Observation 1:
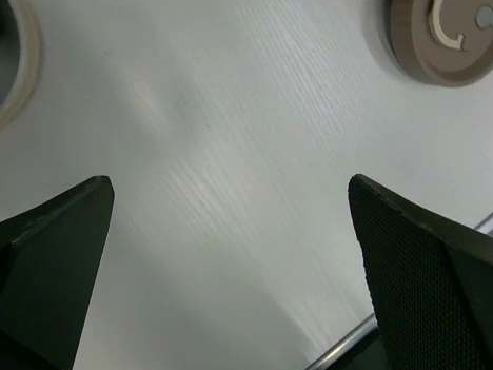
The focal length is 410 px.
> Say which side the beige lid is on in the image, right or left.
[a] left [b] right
b
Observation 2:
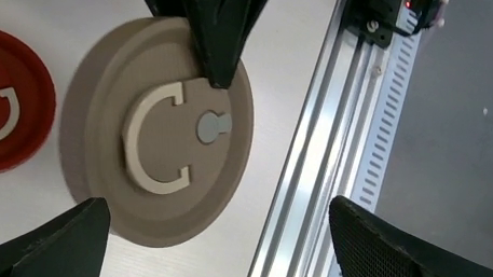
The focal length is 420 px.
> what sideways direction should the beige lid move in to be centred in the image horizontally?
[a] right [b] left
a
